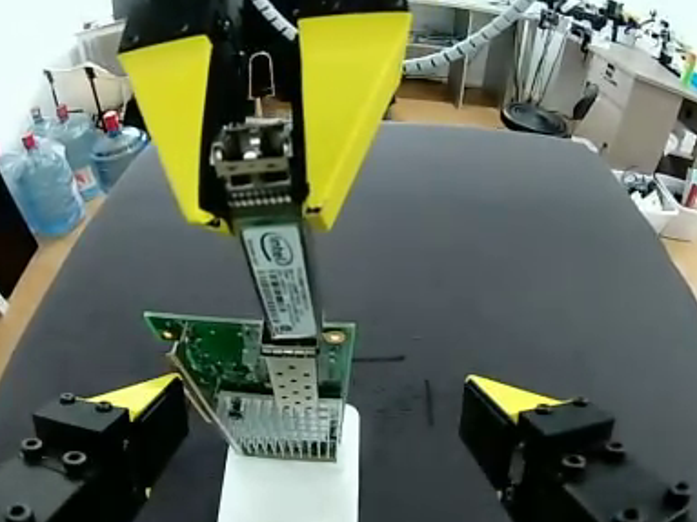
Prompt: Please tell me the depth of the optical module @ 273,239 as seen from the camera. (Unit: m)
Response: 0.08 m

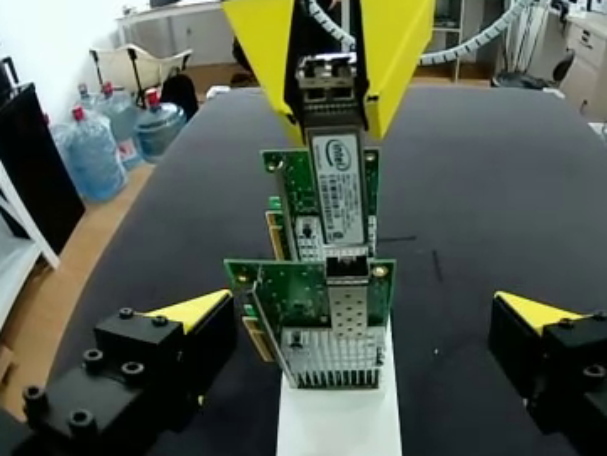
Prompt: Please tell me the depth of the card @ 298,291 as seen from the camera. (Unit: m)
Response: 0.15 m

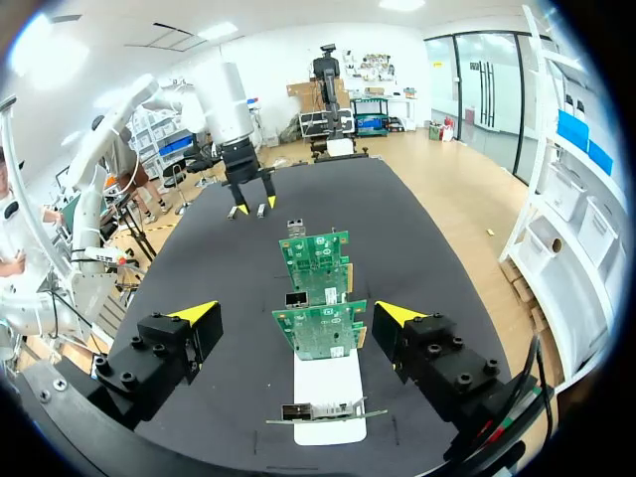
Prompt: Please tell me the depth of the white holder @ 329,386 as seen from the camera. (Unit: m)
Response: 0.19 m

